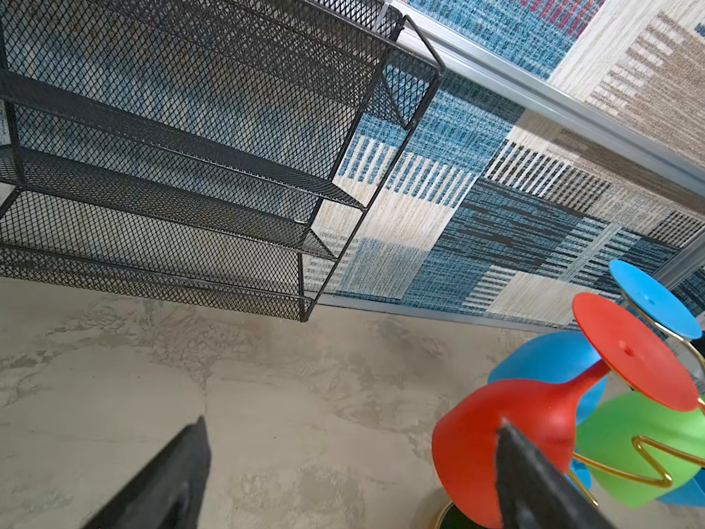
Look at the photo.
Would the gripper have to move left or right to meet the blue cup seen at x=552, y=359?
right
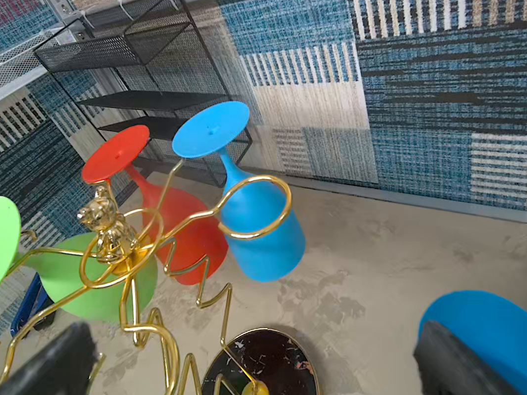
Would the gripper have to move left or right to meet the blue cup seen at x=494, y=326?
right
